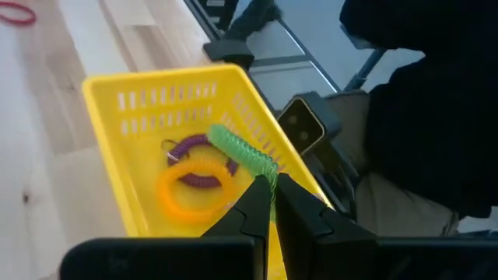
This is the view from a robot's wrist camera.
Roughly how far is the purple coil seen at (198, 181) from the yellow basket seen at (152, 107) in the actual scene? In m, please. 0.065 meters.
open gripper how much for the orange coil seen at (192, 166)? In m, please. 0.052 meters.
If I drew a straight line from the orange coil seen at (192, 166) to the green coil seen at (257, 162), how long would it be? In m, please. 0.084 meters.
